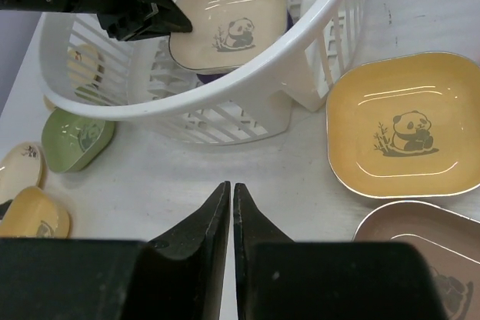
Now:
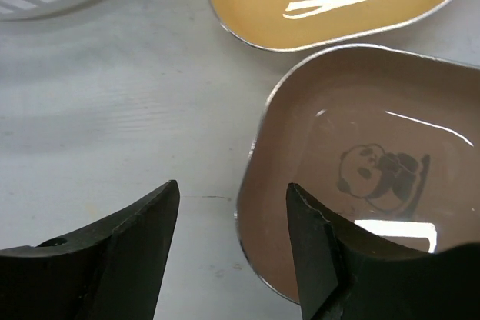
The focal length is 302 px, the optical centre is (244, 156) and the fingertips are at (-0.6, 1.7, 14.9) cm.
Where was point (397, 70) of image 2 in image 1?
[445, 220]
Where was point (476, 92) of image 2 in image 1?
out of view
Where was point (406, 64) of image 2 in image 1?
[450, 218]
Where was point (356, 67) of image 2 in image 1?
[418, 214]
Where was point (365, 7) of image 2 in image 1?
[426, 178]
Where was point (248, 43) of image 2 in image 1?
[347, 187]
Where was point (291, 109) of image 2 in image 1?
[373, 231]
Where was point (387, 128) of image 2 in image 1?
[439, 256]
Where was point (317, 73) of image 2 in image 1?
[391, 213]
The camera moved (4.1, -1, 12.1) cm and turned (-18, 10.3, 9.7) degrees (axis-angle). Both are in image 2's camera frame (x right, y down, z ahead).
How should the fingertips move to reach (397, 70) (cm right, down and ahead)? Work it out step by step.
Match in image 1: (445, 220)
Lens distortion: small
With the camera's turn undone = (445, 220) rotated by (18, -10.3, -9.7) degrees = (374, 96)
Disparity in y = 96 - 70 = 26 px
Pixels from centre = 96 - 156 = -60 px
Depth = (focal length × move down - pixels from centre × move ahead) / disparity = (302 × (-1) - (-60) × 12.1) / 26 = (-302 - (-726)) / 26 = 424 / 26 = 16.3 cm
Right of the camera = (x - centre x) × depth / focal length = (397 - 244) × 16.3 / 302 = 8.3 cm
Down from the camera = (y - centre y) × depth / focal length = (70 - 156) × 16.3 / 302 = -4.6 cm
Offset = (right, down, depth) - fingertips = (8.3, -4.6, 16.3) - (-0.6, 1.7, 14.9) = (8.9, -6.3, 1.4) cm
Would the fingertips close on that exact spot? no
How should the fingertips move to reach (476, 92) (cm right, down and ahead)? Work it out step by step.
Match in image 1: out of view, so can't triangulate
Estimated depth ≈ 15.1 cm
Right of the camera ≈ 11.8 cm
Down from the camera ≈ -3.3 cm
Offset = (right, down, depth) - fingertips = (11.8, -3.3, 15.1) - (-0.6, 1.7, 14.9) = (12.4, -5.0, 0.2) cm
Would the fingertips close on that exact spot? no
